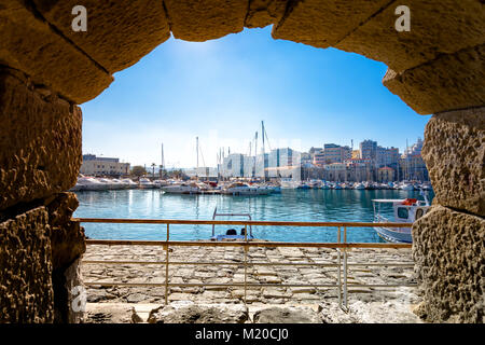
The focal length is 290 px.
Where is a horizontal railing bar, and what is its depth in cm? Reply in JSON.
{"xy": [226, 221], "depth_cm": 346.7}
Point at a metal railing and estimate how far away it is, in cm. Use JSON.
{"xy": [250, 244], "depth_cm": 344.4}
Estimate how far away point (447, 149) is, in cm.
274.0
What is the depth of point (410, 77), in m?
2.790
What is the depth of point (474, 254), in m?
2.601
